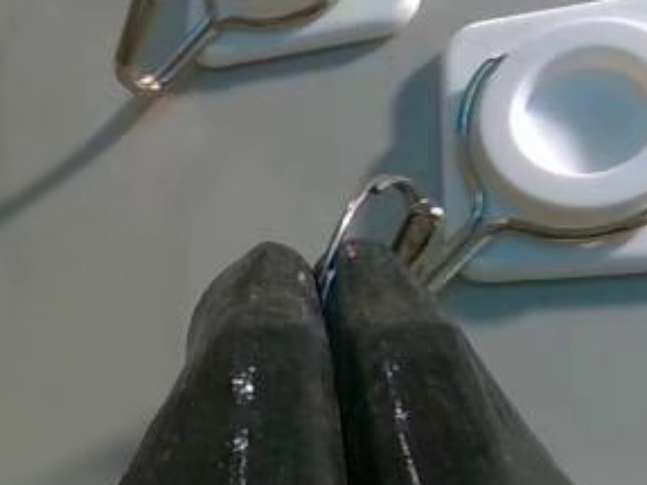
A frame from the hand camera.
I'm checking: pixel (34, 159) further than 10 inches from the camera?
No.
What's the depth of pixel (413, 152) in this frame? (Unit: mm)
140 millimetres.
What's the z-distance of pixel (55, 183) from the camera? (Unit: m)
0.162 metres.
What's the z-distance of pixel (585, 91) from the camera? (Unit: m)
0.129 metres.
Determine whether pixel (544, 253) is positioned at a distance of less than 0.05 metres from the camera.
No.
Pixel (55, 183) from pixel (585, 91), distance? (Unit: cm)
9.1 centimetres.
